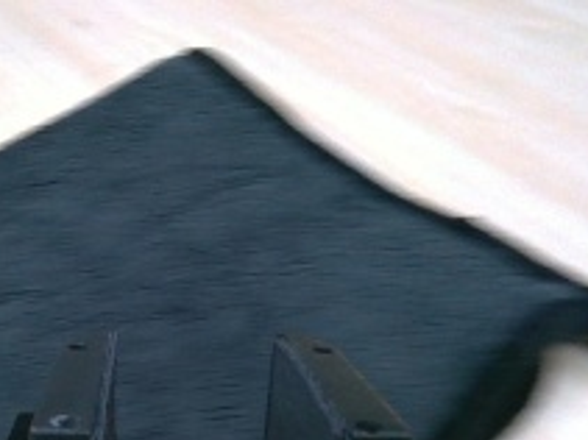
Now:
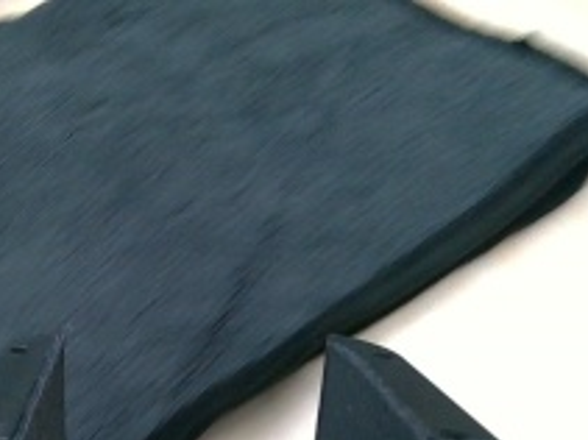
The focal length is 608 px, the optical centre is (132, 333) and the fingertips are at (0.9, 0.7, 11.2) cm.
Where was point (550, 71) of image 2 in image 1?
[497, 254]
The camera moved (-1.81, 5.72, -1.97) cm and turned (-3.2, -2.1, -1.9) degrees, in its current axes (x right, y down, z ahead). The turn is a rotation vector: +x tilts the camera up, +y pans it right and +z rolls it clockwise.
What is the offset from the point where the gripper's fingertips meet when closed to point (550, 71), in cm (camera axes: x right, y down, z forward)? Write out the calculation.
In image 1: (497, 254)
Lens distortion: small
Without the rotation = (497, 254) rotated by (3.2, 2.1, 1.9) degrees = (534, 230)
Shift in y = 230 - 71 = 159 px
Pixels from centre = 230 - 333 = -103 px
Depth = (focal length * move down - pixels from centre * move ahead) / shift = (608 * 5.72 - (-103) * (-1.97)) / 159 = (3477.76 - 202.91) / 159 = 3274.85 / 159 = 20.6 cm
Right of the camera: about 14.3 cm
Down from the camera: about -9.0 cm
Offset = (right, down, depth) - fingertips = (14.3, -9.0, 20.6) - (0.9, 0.7, 11.2) = (13.4, -9.7, 9.4) cm
Between the fingers? no
